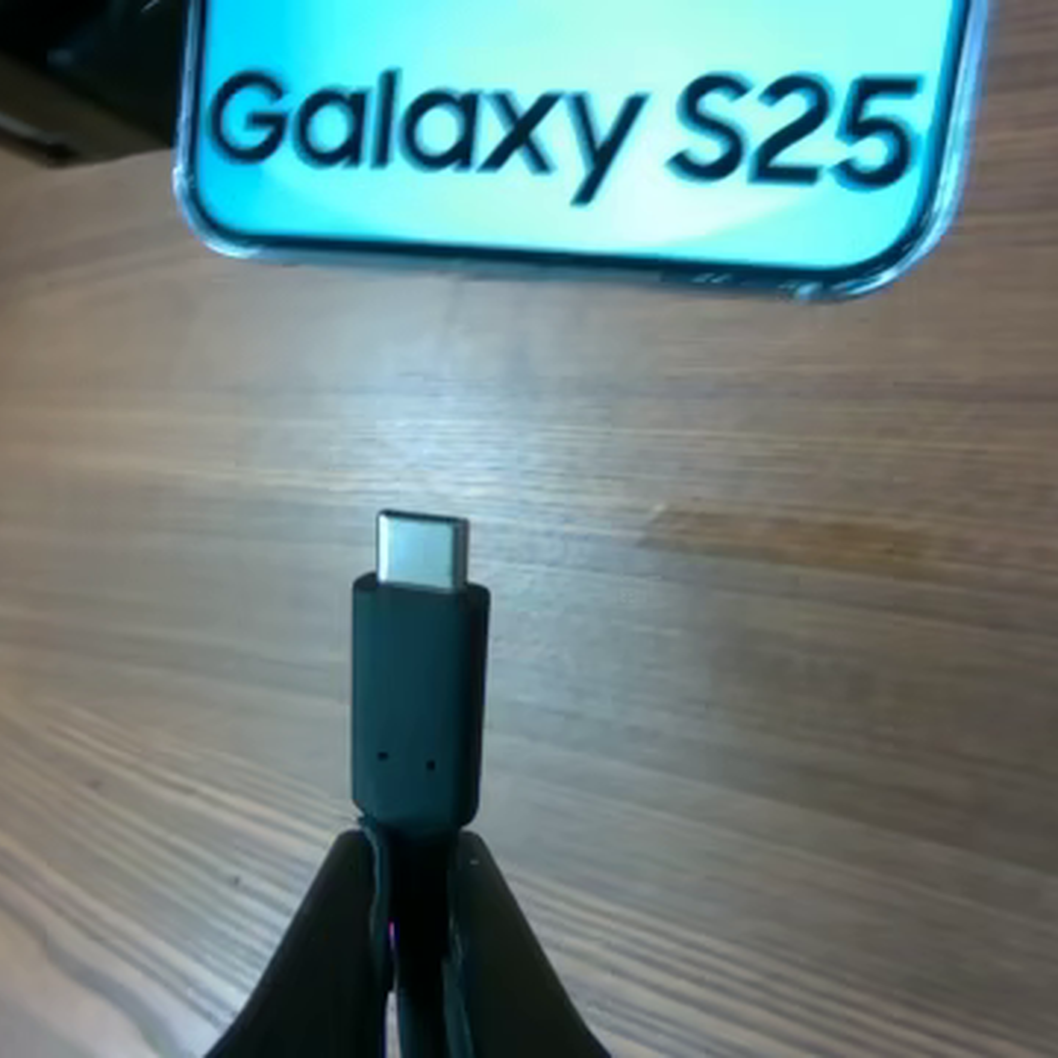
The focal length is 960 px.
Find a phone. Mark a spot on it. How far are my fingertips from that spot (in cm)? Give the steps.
Where the fingertips would meet: at (411, 877), depth ≈ 9.5 cm
Phone: at (674, 142), depth ≈ 8.1 cm
Ahead = object depth − fingertip depth = 8.1 − 9.5 = -1.4 cm
Right of the fingertips ≈ 2.2 cm
Down from the fingertips ≈ -6.8 cm
Straight-line distance = √(ahead² + right² + down²) = √((-1.4)² + 2.2² + (-6.8)²) = 7.3 cm
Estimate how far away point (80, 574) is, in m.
0.508
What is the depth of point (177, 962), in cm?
42.2
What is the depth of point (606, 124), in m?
0.083
